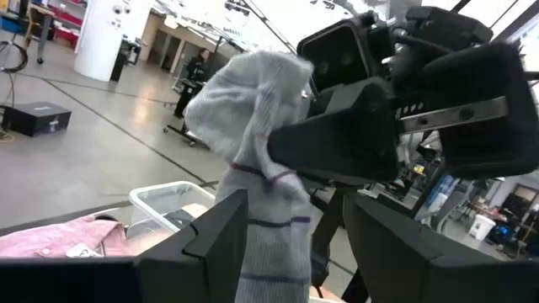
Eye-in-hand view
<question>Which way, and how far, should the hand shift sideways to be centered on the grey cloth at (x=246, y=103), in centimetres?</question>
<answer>2.2 cm to the left</answer>
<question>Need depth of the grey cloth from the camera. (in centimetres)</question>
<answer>~12.4 cm</answer>
